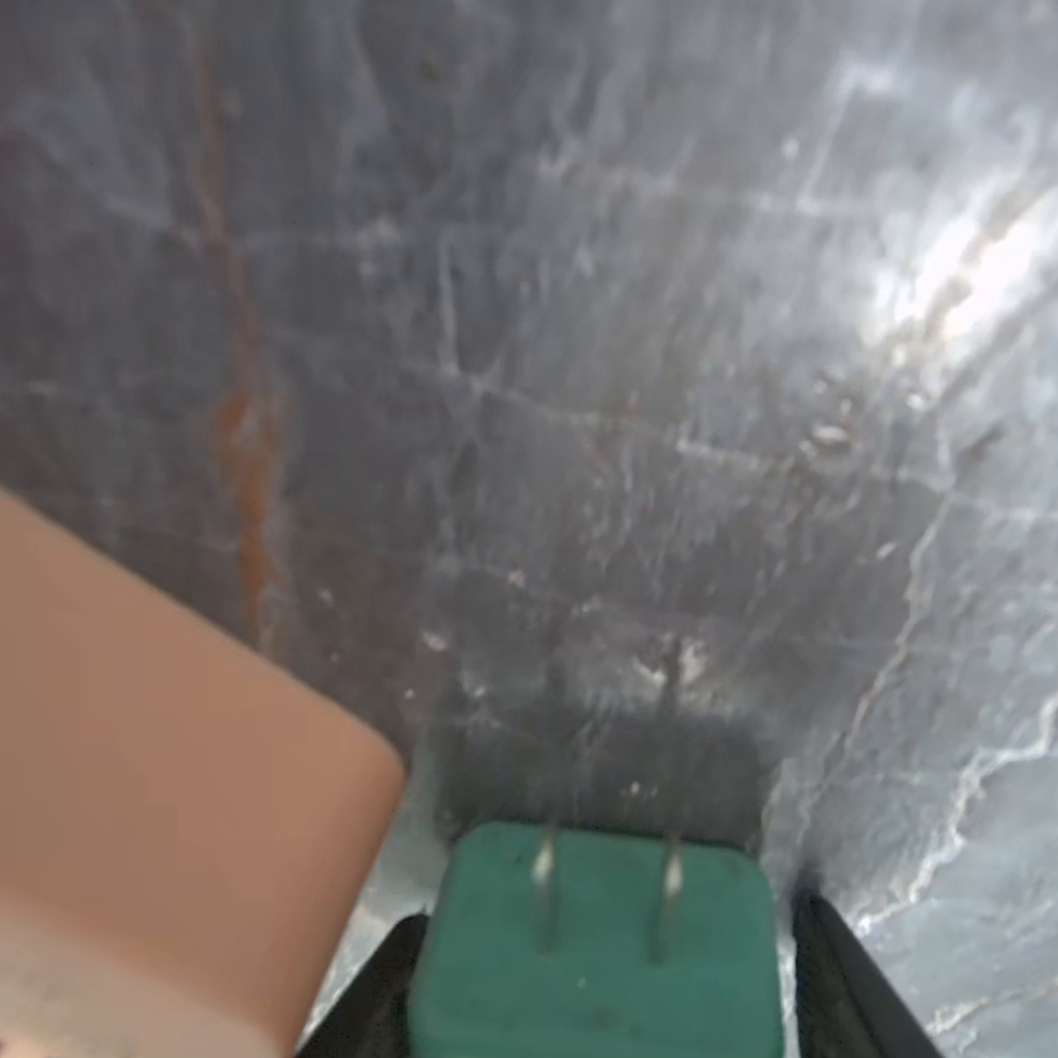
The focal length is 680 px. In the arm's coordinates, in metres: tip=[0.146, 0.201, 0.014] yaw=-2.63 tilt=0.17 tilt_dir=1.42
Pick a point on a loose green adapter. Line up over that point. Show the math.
Loose green adapter: at (593, 1004)
Where the gripper would land: (616, 971)
Gap right in the image ~ -0.001 m
Gap up in the image ~ 0.019 m, ignoring height (the point only appears below the landing spot because of the viewpoint)
Image right, in the arm's axes = (cos(yaw), sin(yaw)) = (cos(-2.63), sin(-2.63)) = (-0.872, -0.490)
Image up, in the arm's axes = (-sin(yaw), cos(yaw)) = (0.490, -0.872)
Move = gap right * image right + gap up * image up = -0.001 * (-0.872, -0.490) + 0.019 * (0.490, -0.872) = (0.010, -0.016) m
New position = tip + move = (0.146, 0.201) + (0.010, -0.016) = (0.156, 0.185) m
Length of the move = sqrt(0.010**2 + (-0.016)**2) = 0.019 m
Lined up before moving (within 0.02 m)? 0.019 < 0.02, so yes
